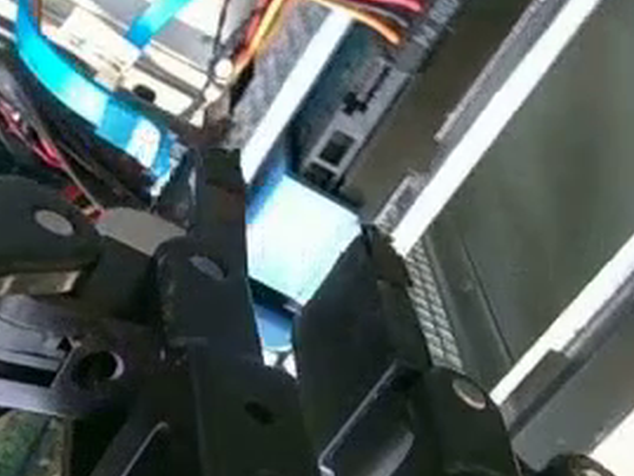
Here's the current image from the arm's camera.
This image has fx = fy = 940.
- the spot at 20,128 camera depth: 11 in
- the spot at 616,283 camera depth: 8 in
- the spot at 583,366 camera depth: 8 in
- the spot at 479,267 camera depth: 12 in
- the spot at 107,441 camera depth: 4 in
